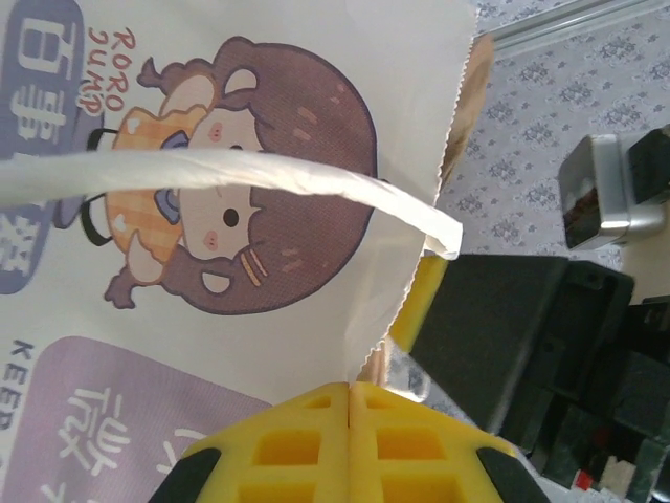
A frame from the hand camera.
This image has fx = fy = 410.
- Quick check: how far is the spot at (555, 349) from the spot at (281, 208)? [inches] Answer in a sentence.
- It comes to 4 inches.
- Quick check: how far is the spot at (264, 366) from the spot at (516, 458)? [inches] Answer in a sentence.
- It comes to 3 inches.
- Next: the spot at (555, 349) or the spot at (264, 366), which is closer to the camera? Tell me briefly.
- the spot at (264, 366)
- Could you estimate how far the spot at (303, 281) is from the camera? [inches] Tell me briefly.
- 4 inches or so.
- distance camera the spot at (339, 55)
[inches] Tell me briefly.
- 4 inches or so.
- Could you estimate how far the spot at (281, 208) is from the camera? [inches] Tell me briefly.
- Approximately 4 inches.
